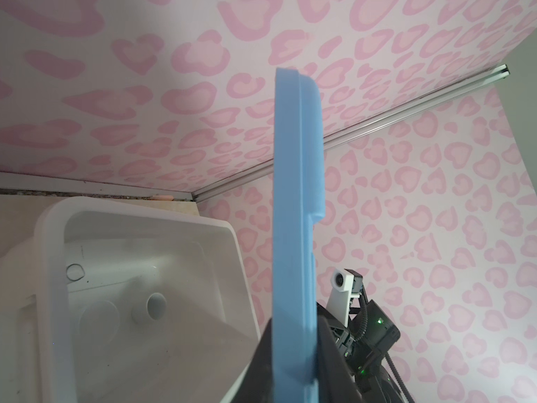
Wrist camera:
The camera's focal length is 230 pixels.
**Distance the end effector must still advance to come level with the lid near [296, 204], in cm?**
0.7 cm

**How should I move — left/right, up/down — so the gripper aims at the lid near [296, 204]?
A. 0.1 cm right, 5.0 cm down
B. 0.1 cm right, 5.0 cm up**
B.

**How far is the small white cup near [151, 306] beyond where the jaws currently end, along the gripper axis?
A. 13.0 cm
B. 21.9 cm**
B.

**Based on this wrist cam shot, is the small white cup near [151, 306] left of where the TCP is now?
A. No
B. Yes**
B.

